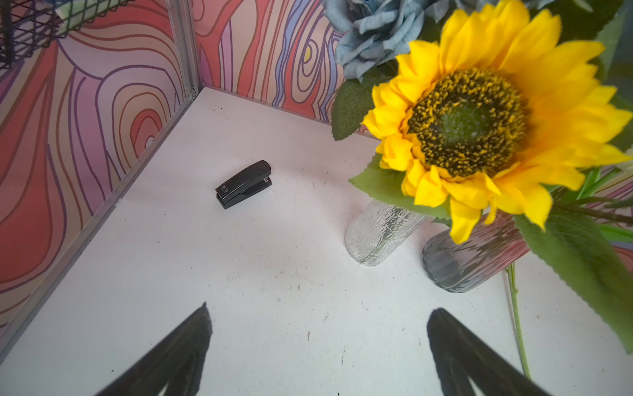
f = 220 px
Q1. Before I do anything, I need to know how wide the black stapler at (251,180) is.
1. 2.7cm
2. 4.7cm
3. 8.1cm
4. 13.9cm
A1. 2

